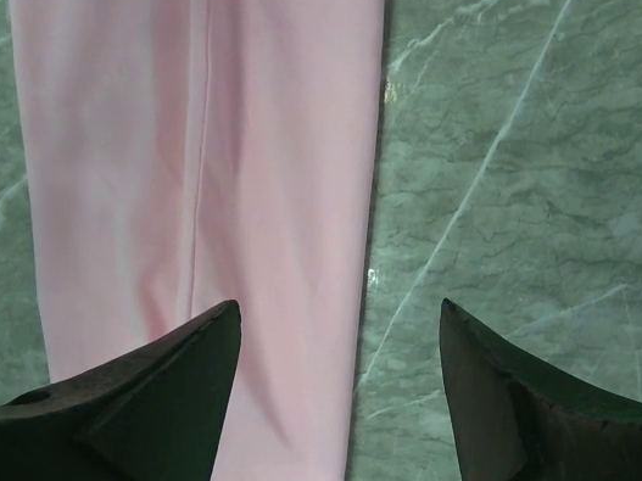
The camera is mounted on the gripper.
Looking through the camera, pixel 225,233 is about 26.7 centimeters away.
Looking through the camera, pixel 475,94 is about 21.7 centimeters away.
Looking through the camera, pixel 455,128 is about 22.3 centimeters away.
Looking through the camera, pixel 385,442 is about 26.8 centimeters away.
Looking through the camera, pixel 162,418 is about 9.2 centimeters away.
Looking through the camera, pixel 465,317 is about 12.4 centimeters away.
